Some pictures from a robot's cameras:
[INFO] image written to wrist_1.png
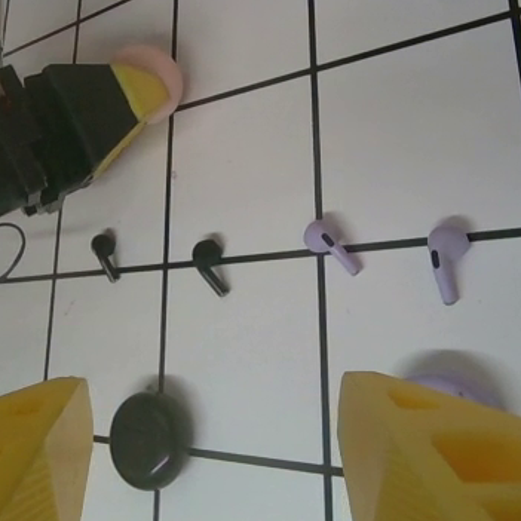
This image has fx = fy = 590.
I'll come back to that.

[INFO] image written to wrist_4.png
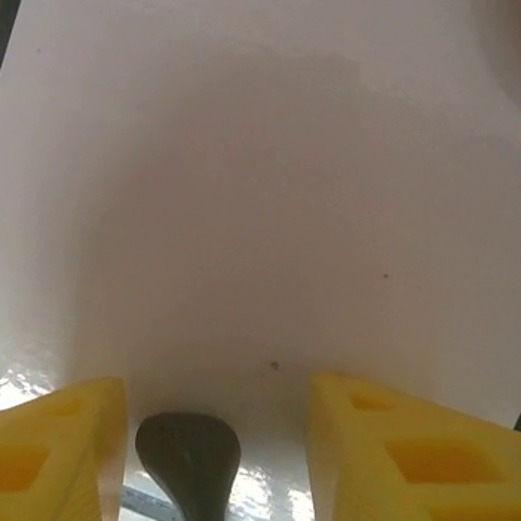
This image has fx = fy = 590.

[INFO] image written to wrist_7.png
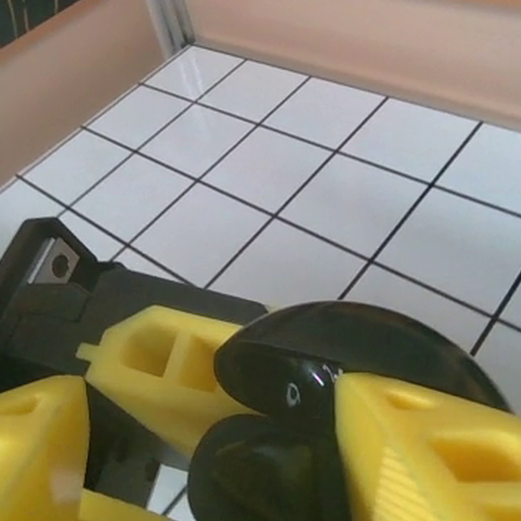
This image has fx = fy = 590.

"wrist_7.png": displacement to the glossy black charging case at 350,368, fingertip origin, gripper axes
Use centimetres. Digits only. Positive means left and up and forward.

(-2.0, +0.9, -0.1)

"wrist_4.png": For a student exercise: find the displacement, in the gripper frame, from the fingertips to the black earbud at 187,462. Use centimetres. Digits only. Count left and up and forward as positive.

(+0.4, -0.5, -0.7)

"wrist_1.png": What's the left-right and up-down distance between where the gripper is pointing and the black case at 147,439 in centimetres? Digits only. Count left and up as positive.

(+3.1, -18.1)

